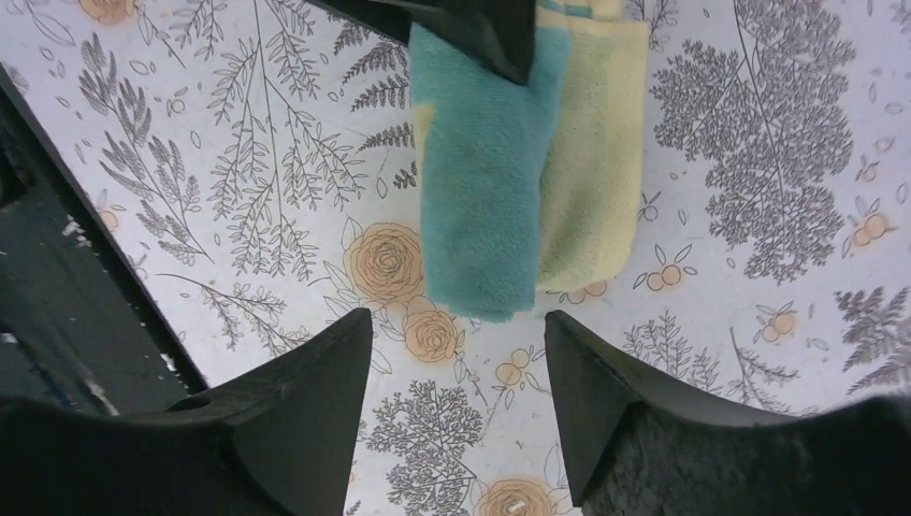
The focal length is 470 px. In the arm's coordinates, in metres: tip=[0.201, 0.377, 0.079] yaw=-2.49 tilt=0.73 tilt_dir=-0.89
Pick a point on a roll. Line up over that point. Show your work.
Roll: at (483, 183)
Where the gripper would land: (460, 294)
Error right in the image ≈ 0.009 m
Error up in the image ≈ 0.043 m
Image right, in the arm's axes = (cos(yaw), sin(yaw)) = (cos(-2.49), sin(-2.49)) = (-0.795, -0.606)
Image up, in the arm's axes = (-sin(yaw), cos(yaw)) = (0.606, -0.795)
Move = error right * image right + error up * image up = 0.009 * (-0.795, -0.606) + 0.043 * (0.606, -0.795) = (0.019, -0.040) m
Target = tip + move = (0.201, 0.377) + (0.019, -0.040) = (0.220, 0.337) m
Distance to move = sqrt(0.019^2 + (-0.040)^2) = 0.044 m
Already lined up (within 0.02 m)? 0.044 >= 0.02, so no
